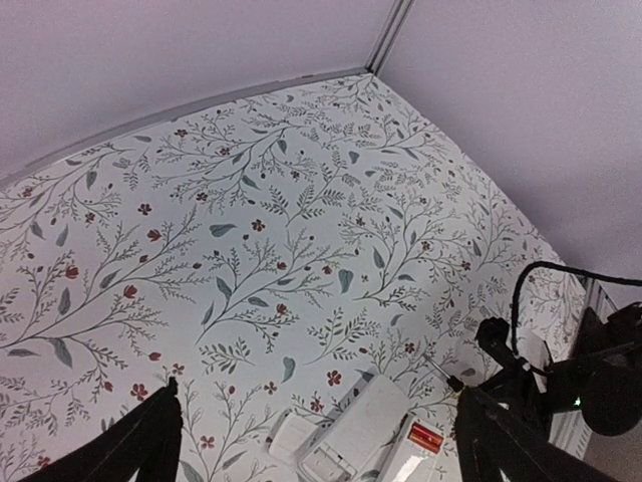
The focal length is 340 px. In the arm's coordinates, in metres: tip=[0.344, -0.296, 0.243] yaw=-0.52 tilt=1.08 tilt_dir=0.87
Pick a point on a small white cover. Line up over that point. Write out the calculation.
Small white cover: at (292, 434)
Spot straight below the gripper: (240, 430)
Offset right in the image ≈ 0.051 m
Offset up in the image ≈ 0.000 m
Image right, in the arm's axes = (cos(yaw), sin(yaw)) = (cos(-0.52), sin(-0.52)) = (0.868, -0.497)
Image up, in the arm's axes = (-sin(yaw), cos(yaw)) = (0.497, 0.868)
Move = offset right × image right + offset up × image up = 0.051 × (0.868, -0.497) + 0.000 × (0.497, 0.868) = (0.044, -0.025) m
Target = tip + move = (0.344, -0.296) + (0.044, -0.025) = (0.388, -0.321) m
Length of the move = √(0.044² + (-0.025)²) = 0.051 m
Already lined up (within 0.02 m)? 0.051 ≥ 0.02, so no
